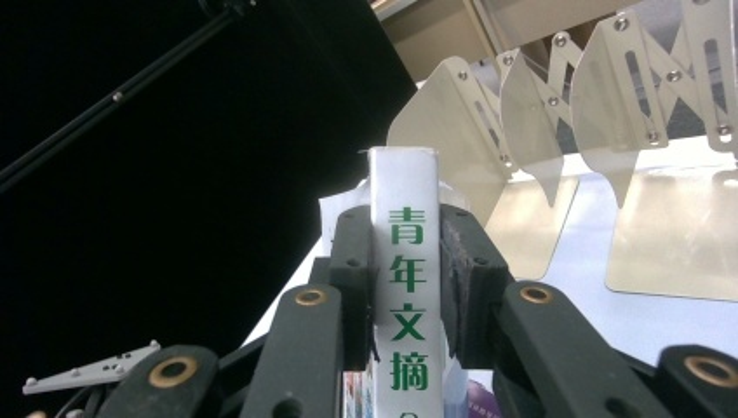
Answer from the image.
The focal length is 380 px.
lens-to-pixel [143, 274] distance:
114.3 cm.
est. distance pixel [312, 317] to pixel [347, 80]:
157.5 cm.
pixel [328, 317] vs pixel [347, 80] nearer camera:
Pixel [328, 317].
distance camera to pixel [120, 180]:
110.8 cm.
